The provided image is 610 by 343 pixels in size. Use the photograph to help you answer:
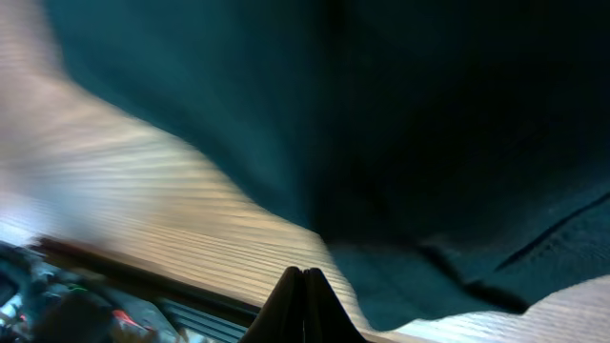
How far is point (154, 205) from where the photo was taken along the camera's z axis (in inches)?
8.88

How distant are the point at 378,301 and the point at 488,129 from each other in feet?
0.373

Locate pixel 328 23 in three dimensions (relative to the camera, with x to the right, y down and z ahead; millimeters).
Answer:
(9, -50, 105)

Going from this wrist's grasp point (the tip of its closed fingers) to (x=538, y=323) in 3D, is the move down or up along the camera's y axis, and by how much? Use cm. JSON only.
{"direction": "down", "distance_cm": 3.8}

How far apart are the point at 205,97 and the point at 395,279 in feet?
0.428

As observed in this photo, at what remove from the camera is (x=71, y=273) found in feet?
1.085

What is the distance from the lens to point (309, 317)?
0.217 feet

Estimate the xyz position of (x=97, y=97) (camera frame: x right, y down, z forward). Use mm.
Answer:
(-118, -42, 177)

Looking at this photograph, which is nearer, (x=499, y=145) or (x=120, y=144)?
(x=499, y=145)

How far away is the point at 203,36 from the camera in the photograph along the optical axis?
0.411 feet

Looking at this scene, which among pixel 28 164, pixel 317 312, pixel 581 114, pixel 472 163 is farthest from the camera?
pixel 28 164

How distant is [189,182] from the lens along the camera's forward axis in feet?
0.628

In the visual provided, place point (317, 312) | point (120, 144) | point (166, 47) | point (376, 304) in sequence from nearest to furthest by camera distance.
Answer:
point (317, 312)
point (166, 47)
point (376, 304)
point (120, 144)

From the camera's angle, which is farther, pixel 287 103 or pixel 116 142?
pixel 116 142

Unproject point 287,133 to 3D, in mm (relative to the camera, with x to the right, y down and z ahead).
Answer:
(-7, -16, 139)

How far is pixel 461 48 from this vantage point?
3.66 inches

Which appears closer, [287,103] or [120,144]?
[287,103]

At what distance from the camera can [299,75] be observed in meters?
0.121

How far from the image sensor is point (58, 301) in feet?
1.002

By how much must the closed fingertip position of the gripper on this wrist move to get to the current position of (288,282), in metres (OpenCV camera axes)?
(-0.003, -0.006, -0.016)

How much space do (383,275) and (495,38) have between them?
0.392ft

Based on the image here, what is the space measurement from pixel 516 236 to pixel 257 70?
4.82 inches

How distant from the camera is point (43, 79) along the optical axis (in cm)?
18.8

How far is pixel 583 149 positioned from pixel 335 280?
0.452 ft

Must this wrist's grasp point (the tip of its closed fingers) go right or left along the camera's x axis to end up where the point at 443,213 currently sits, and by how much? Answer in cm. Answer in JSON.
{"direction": "right", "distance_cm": 6.0}

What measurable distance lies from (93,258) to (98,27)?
30.5 cm

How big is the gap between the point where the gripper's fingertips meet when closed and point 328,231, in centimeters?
7.1
